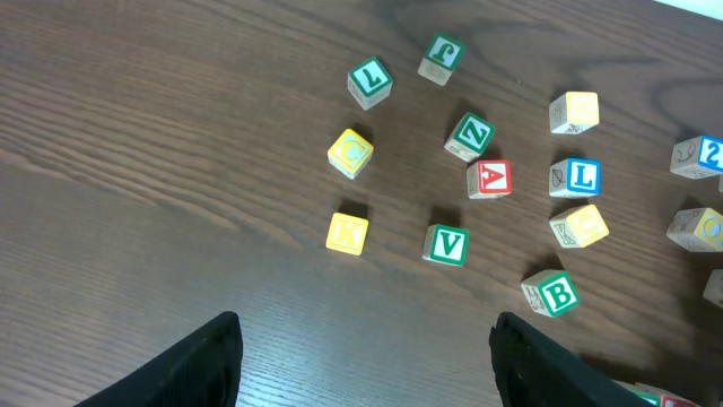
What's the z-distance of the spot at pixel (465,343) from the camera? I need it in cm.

Approximately 32.9 centimeters.

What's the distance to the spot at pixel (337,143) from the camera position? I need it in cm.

The camera is 31.6 centimeters from the spot at pixel (337,143).

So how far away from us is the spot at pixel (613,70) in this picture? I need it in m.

That's 0.373 meters.

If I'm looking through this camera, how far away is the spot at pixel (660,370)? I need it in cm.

Depth: 33.5 centimeters.

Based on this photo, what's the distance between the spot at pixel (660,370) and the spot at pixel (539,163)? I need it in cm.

Roughly 21.9 centimeters.

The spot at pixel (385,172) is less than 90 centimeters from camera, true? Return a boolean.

True

